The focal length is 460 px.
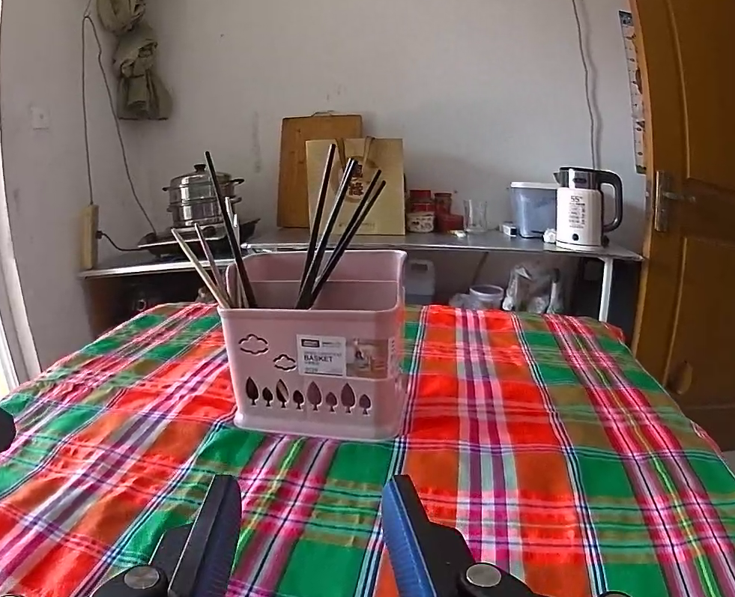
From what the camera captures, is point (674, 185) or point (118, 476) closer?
point (118, 476)

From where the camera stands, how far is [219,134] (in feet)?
5.75

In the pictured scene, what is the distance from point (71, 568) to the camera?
205 mm

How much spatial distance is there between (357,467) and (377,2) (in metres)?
1.79

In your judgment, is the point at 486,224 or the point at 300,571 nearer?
the point at 300,571

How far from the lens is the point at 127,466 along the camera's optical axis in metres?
0.32

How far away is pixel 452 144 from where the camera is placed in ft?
5.44

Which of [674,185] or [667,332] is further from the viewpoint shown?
[667,332]

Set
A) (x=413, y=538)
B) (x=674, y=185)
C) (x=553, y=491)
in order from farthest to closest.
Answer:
(x=674, y=185)
(x=553, y=491)
(x=413, y=538)

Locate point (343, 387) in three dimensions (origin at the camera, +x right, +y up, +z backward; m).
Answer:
(-0.019, -0.071, -0.363)

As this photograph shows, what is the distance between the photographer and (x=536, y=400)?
0.42 meters

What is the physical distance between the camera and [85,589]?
0.19 metres

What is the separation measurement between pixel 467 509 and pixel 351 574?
9.3 centimetres

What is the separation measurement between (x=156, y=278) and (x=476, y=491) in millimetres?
1539

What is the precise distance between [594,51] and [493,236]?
92.3 centimetres

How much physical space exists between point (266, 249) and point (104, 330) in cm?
77.2

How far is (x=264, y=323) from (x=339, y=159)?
1.18 metres

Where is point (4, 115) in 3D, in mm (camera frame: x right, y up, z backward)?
(-1097, 647, -1044)

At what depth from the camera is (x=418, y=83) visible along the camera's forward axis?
5.318 feet

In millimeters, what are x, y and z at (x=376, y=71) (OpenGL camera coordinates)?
(58, 880, -1631)

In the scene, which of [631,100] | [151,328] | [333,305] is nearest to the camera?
[333,305]

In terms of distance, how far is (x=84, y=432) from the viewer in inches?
14.25

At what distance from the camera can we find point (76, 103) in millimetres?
1339
